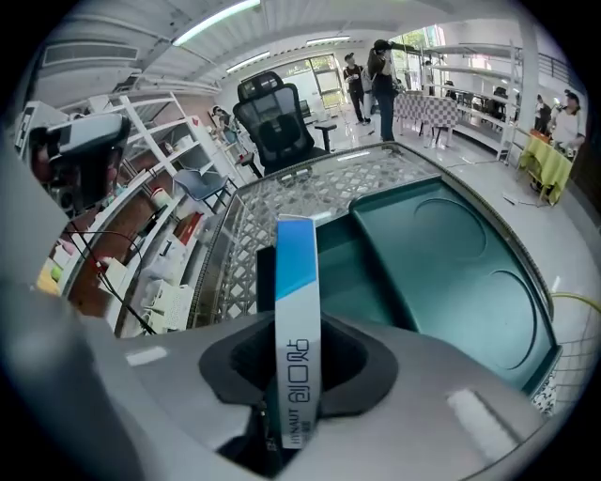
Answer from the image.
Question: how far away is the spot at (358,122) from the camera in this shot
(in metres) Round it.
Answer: 3.00m

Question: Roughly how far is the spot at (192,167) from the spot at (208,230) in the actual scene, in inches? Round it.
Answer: 58in

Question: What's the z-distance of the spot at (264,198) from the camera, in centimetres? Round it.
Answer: 40cm

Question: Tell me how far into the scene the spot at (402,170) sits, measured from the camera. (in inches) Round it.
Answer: 12in

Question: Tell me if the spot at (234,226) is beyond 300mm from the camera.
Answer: Yep

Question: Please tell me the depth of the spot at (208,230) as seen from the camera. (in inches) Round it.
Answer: 60in

